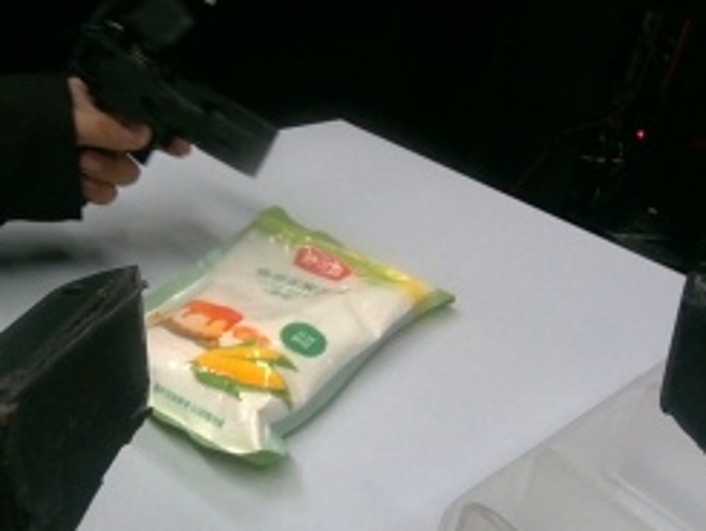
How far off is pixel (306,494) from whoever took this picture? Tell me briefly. The estimated depth of pixel (306,494) from the camera is 0.289 metres.
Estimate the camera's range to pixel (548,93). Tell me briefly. Looking through the camera, pixel (548,93) is about 1.547 metres away.
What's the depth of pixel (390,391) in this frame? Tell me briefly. In this image, the depth of pixel (390,391) is roughly 0.359 metres.
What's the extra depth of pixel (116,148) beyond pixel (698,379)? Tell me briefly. With pixel (698,379) set to zero depth, pixel (116,148) sits at 0.300 metres.
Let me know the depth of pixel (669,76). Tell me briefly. From where the picture was taken, pixel (669,76) is about 1.954 metres away.
